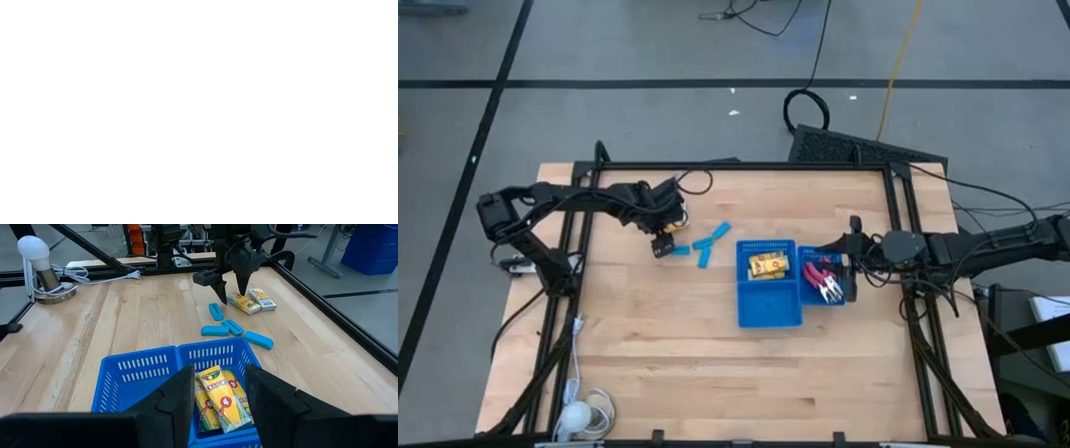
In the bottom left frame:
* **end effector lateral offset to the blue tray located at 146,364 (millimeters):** left 97
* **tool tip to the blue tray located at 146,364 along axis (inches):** 7.6
